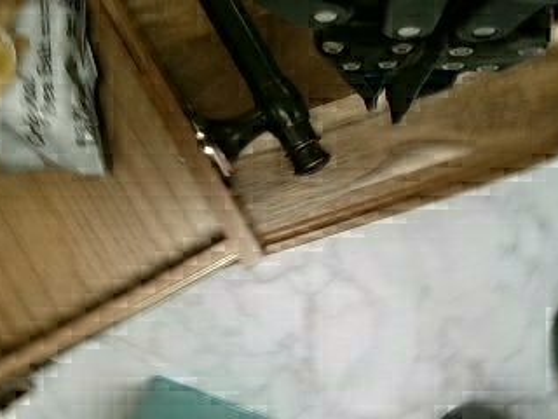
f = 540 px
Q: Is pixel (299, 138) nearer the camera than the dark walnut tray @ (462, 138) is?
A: Yes
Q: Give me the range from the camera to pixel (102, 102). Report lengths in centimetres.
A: 36.6 centimetres
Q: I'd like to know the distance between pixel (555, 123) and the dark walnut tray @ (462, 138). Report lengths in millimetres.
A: 66 millimetres
